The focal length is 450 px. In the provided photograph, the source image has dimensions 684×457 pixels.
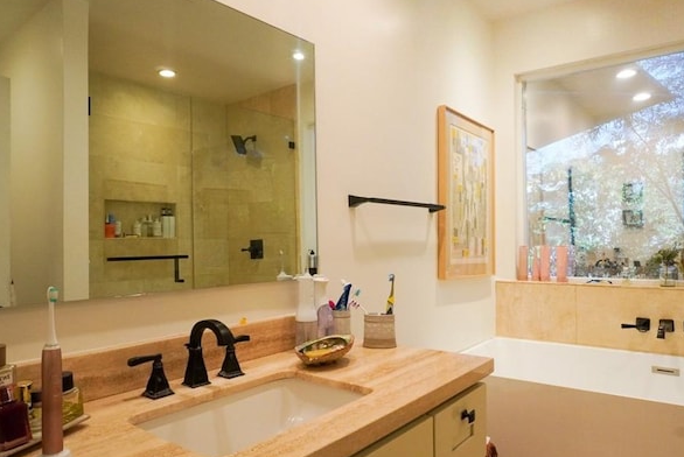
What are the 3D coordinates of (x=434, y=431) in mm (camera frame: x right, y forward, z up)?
(217, 1046, -476)

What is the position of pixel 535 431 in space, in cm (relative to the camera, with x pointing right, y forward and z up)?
(88, 202, -93)

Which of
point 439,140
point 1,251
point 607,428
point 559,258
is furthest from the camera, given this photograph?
point 559,258

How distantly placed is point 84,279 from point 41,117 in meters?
0.36

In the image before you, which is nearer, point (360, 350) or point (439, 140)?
point (360, 350)

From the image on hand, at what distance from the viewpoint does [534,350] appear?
2.85 m

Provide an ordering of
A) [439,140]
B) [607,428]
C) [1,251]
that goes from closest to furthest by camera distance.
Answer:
1. [1,251]
2. [607,428]
3. [439,140]

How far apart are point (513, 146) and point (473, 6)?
0.93 m

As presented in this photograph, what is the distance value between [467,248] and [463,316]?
399mm

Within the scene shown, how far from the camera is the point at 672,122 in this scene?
267 cm

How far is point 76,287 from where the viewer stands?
1000 millimetres

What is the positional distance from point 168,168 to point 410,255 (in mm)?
1236

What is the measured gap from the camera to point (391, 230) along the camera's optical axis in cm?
199

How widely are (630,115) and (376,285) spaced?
6.97 feet

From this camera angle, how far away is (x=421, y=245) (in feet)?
7.23

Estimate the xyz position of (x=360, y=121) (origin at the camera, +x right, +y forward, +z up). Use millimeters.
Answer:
(74, 1829, 431)

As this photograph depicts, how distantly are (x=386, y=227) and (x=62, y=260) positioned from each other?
1.26 meters

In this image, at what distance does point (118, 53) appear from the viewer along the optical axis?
111 cm

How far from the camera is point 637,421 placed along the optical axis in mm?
1866

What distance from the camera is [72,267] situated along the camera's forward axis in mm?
1001

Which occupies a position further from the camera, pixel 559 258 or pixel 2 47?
pixel 559 258

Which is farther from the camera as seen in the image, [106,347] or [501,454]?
[501,454]

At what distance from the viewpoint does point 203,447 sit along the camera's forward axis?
102 centimetres
